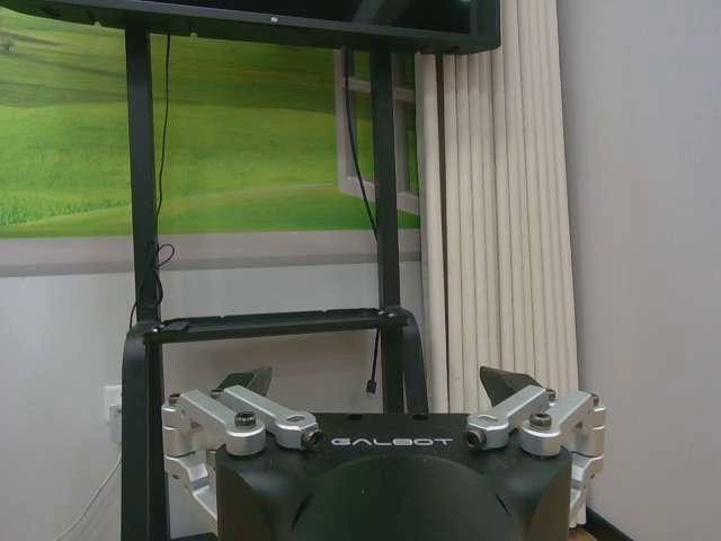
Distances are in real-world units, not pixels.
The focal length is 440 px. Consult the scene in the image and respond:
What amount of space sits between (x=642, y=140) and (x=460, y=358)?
1.983 feet

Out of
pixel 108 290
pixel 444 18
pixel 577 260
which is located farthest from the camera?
pixel 577 260

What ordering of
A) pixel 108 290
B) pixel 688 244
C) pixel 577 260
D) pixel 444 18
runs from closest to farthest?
1. pixel 688 244
2. pixel 444 18
3. pixel 108 290
4. pixel 577 260

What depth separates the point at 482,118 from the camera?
103.9 centimetres

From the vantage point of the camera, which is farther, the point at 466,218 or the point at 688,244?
the point at 466,218

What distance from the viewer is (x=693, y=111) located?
2.642 ft

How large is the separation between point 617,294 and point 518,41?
64.5 centimetres

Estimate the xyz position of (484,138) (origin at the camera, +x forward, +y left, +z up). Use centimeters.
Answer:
(104.0, -30.5, 32.4)

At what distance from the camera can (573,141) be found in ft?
3.593

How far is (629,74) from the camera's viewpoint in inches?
36.78

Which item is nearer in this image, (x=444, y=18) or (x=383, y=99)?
(x=444, y=18)

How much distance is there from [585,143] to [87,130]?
3.837 feet

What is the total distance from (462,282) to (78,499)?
102.0 centimetres

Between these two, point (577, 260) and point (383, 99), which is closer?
point (383, 99)

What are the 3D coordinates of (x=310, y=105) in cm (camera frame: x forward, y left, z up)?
(109.5, 11.3, 42.2)

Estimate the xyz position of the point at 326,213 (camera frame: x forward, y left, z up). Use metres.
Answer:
(1.109, 0.075, 0.154)

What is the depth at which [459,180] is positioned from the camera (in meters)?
1.026

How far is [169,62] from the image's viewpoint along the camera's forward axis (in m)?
1.023

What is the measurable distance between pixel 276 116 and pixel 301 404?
2.349 ft

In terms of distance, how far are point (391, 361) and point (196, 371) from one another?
18.43 inches

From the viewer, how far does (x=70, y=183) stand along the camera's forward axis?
98.9 cm

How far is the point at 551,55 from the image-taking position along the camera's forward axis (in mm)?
1071

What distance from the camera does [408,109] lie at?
3.748 ft
